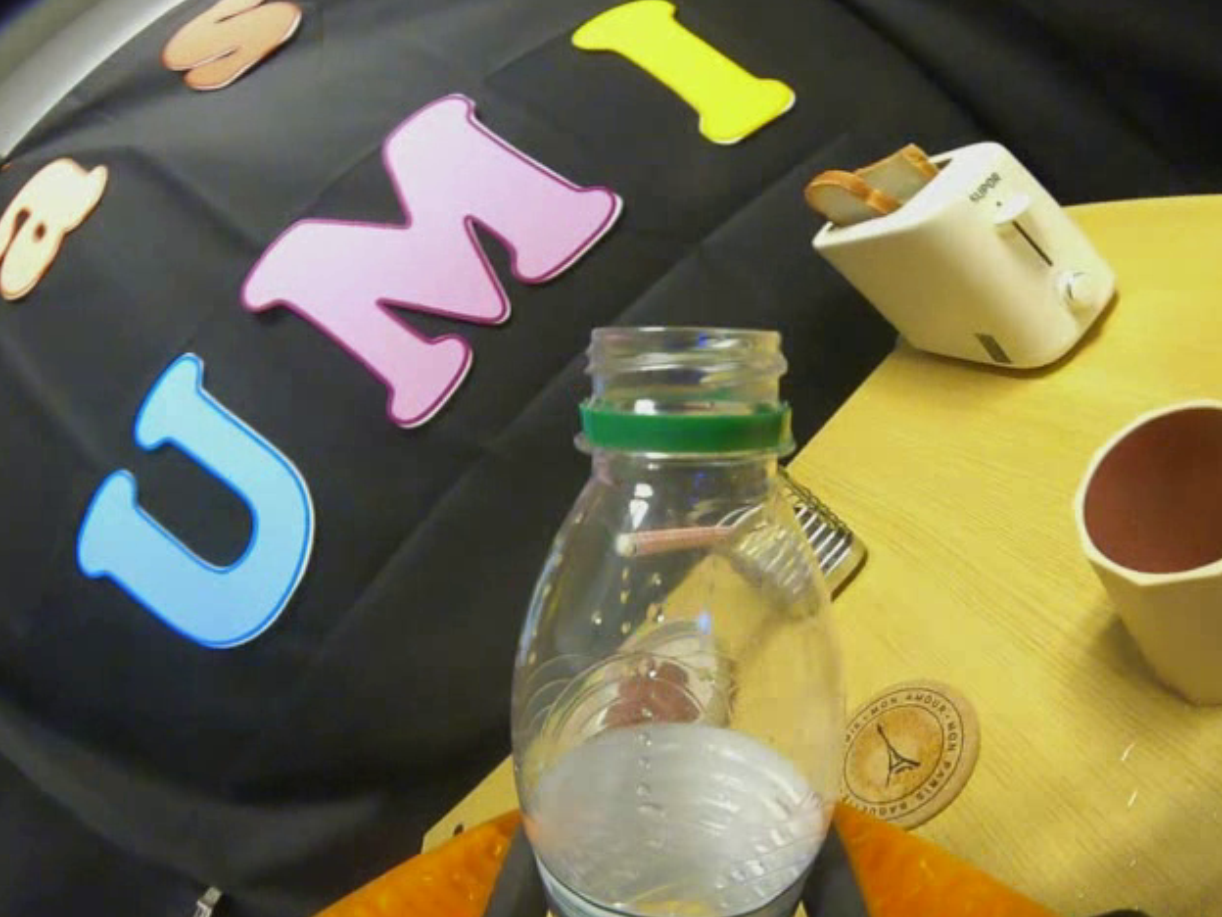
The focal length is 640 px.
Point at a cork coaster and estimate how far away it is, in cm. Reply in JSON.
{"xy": [907, 743], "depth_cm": 31.3}
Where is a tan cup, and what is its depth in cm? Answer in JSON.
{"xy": [1193, 537], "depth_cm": 20.9}
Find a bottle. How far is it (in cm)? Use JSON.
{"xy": [680, 649], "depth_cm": 9.0}
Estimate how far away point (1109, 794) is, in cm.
20.8
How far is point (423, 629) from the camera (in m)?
0.70
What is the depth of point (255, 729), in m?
0.68
